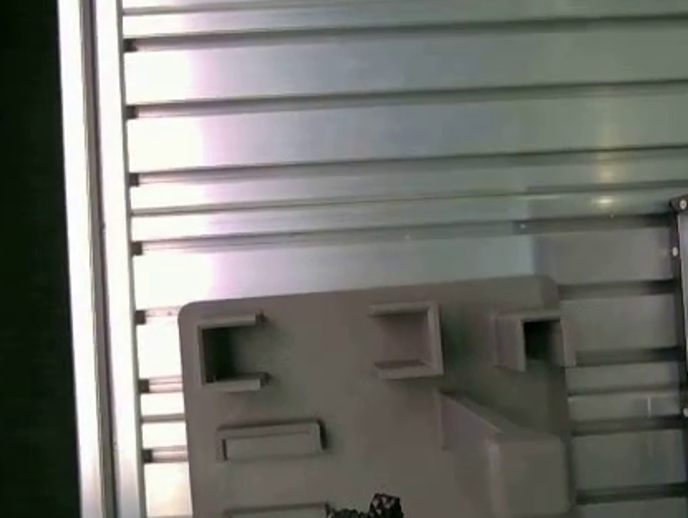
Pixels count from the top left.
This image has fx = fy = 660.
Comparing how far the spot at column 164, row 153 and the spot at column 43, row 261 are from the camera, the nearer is the spot at column 164, row 153.
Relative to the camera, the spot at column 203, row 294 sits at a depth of 37.6 cm.
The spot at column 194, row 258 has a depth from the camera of 37.7 cm.
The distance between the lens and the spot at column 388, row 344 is 37.1 cm.
